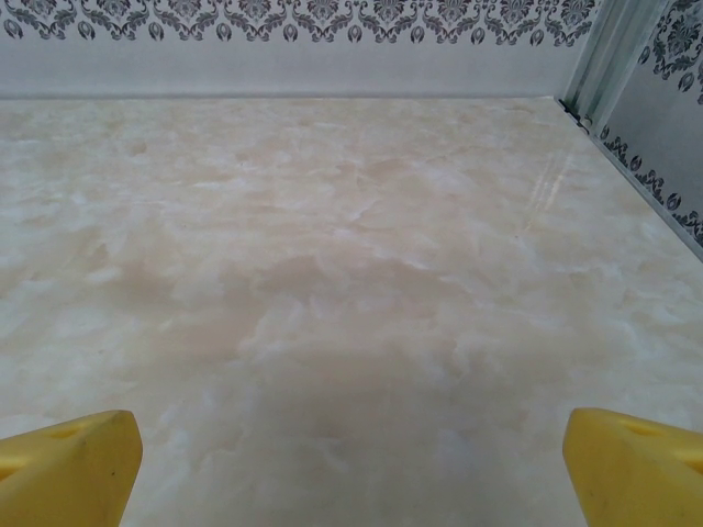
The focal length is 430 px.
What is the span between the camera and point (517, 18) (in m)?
0.410

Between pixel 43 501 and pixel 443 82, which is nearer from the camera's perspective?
pixel 43 501

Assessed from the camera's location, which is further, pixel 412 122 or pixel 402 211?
pixel 412 122

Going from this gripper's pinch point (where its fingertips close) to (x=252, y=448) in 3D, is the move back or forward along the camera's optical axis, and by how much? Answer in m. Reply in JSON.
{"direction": "forward", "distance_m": 0.085}

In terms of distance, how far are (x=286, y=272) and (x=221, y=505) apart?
0.401 feet

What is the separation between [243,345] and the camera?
0.698 ft

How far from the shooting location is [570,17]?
0.415m

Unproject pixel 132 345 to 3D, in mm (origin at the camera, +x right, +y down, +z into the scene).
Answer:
(-107, 38, 209)

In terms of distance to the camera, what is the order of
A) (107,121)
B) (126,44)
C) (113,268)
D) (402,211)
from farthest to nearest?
(126,44), (107,121), (402,211), (113,268)

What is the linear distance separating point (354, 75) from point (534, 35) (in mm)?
182

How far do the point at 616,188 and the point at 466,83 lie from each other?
0.654ft

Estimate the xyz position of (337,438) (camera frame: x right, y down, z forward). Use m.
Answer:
(-0.006, 0.072, 0.183)

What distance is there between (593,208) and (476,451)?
21.0 centimetres

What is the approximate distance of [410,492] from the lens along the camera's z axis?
0.169m

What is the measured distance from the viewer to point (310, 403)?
193mm

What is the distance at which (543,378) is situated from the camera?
20.7 cm

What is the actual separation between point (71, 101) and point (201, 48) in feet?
0.404

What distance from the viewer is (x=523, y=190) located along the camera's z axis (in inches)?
12.42

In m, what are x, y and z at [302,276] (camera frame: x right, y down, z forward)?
(-0.028, 0.004, 0.246)

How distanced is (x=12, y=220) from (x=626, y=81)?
536 mm

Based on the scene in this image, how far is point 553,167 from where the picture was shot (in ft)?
1.113

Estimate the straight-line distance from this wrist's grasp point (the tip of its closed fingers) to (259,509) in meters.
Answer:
0.096

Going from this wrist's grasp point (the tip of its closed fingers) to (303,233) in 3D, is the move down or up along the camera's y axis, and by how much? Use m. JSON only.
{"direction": "up", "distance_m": 0.057}

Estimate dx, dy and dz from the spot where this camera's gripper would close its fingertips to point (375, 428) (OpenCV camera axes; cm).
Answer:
(1.0, 3.4, 9.3)

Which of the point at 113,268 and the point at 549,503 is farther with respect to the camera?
the point at 113,268

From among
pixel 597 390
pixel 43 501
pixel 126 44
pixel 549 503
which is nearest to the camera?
pixel 43 501

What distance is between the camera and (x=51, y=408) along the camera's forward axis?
0.185 m
